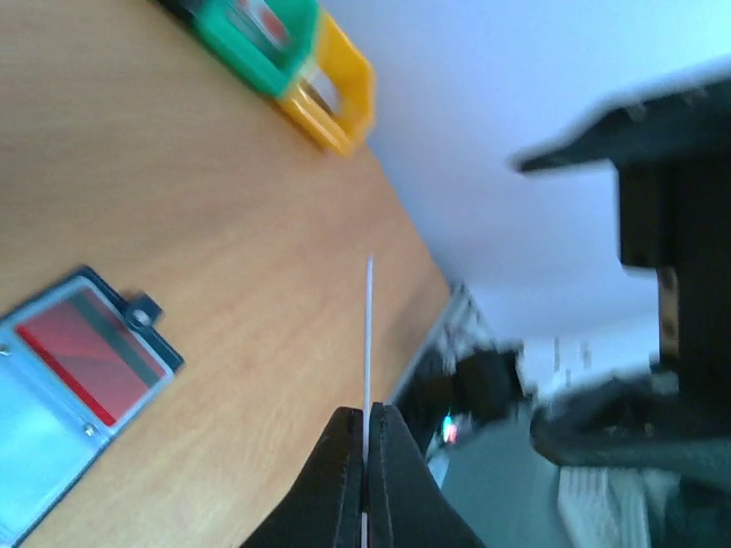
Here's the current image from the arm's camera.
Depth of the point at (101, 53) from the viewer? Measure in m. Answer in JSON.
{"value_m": 0.405}

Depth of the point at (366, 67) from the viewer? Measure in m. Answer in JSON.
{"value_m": 0.691}

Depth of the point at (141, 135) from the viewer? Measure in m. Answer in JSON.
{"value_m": 0.405}

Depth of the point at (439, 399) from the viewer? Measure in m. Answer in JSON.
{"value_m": 0.546}

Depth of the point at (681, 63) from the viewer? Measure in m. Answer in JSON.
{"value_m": 0.580}

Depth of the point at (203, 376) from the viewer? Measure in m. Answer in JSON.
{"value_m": 0.363}

